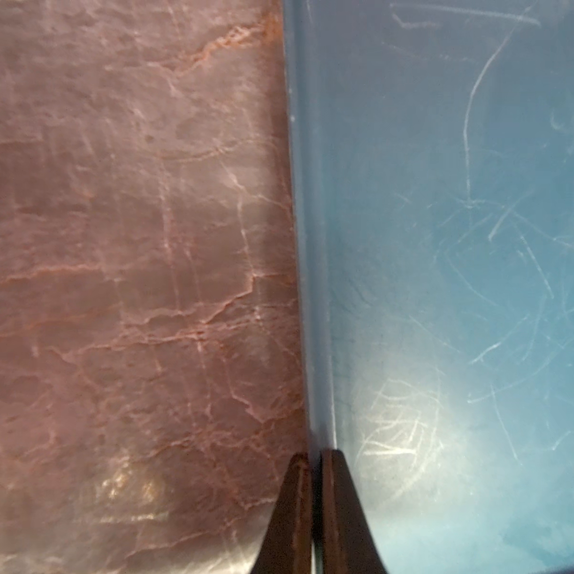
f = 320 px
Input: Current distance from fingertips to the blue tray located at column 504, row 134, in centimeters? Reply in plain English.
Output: The distance separating the blue tray located at column 504, row 134 from the fingertips is 11.2 cm.
